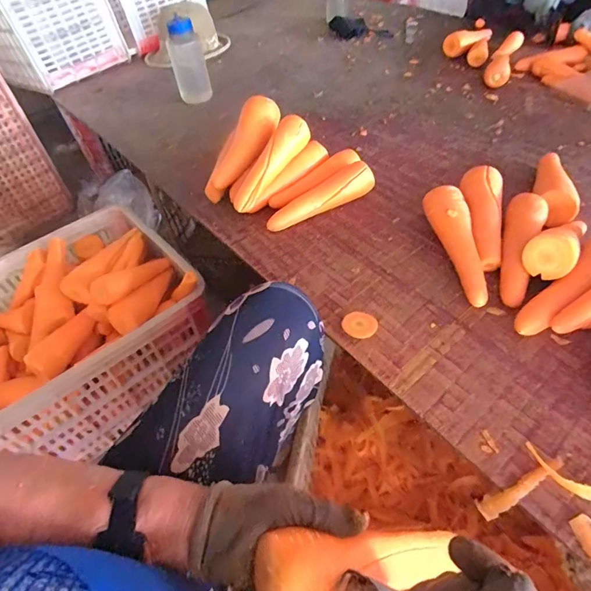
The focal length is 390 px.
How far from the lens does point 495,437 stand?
40.8 cm

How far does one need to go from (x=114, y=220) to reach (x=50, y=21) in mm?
697

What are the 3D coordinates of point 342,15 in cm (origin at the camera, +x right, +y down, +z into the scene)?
(15.1, -89.3, 125.5)

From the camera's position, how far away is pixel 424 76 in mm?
996

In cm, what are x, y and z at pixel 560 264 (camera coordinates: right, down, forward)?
(32.2, -3.7, 47.9)

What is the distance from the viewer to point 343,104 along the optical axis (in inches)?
36.57

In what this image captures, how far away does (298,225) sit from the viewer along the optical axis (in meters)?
0.640

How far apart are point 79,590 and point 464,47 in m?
1.265

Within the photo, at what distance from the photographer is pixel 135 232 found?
0.789 meters

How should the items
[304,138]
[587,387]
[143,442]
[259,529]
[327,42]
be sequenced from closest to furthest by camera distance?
[259,529] < [143,442] < [587,387] < [304,138] < [327,42]

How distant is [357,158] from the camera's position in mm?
673

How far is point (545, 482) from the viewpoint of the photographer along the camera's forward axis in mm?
377

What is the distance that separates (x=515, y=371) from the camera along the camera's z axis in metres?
0.458

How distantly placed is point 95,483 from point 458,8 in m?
2.123

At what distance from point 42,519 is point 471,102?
3.392ft

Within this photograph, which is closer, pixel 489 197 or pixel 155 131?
pixel 489 197

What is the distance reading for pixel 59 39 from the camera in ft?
3.646

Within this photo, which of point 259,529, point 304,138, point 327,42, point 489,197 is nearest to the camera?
point 259,529

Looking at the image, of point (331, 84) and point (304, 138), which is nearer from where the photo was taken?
point (304, 138)

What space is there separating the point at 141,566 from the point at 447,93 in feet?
3.426

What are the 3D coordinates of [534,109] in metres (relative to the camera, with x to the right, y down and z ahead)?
(0.516, -0.401, 0.850)

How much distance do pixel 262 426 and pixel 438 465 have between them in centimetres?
33.1

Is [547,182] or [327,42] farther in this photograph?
[327,42]
